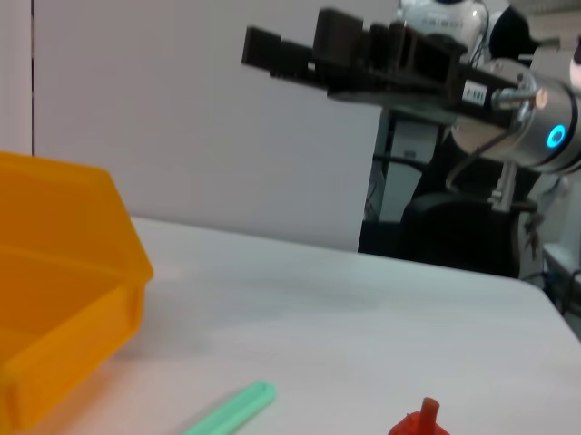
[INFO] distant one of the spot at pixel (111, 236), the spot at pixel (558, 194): the spot at pixel (558, 194)
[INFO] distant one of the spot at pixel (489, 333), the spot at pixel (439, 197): the spot at pixel (439, 197)
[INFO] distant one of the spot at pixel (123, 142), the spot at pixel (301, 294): the spot at pixel (123, 142)
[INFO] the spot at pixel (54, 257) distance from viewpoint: 0.35 meters
